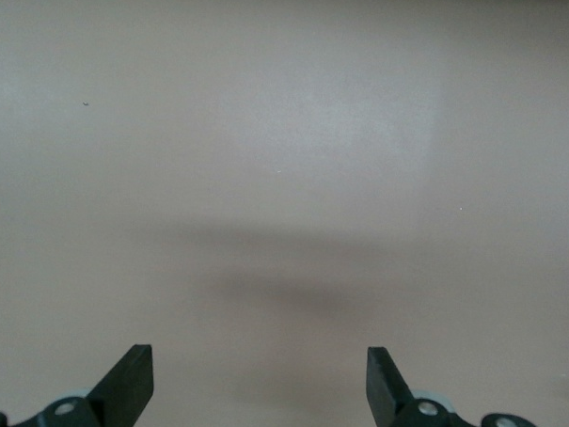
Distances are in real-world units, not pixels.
[request] Please compute the straight-line distance between the point at [136, 146] and the point at [88, 301].
[reply] ~26.4 cm
[request] How far into the scene is the point at [428, 81], counting from the camera?
[reply] ~51.2 cm
[request] In three-dimensional space, how far apart are the point at [470, 263] and the point at [292, 66]?
[reply] ~39.0 cm
[request] What's the distance to the point at [470, 263] from the camera position?
[reply] ~53.8 cm
[request] Give the depth of the point at [88, 301] relative to the camera.
[reply] ~58.6 cm
[request] Estimate the distance from the camera to the point at [136, 146].
[reply] ~55.1 cm
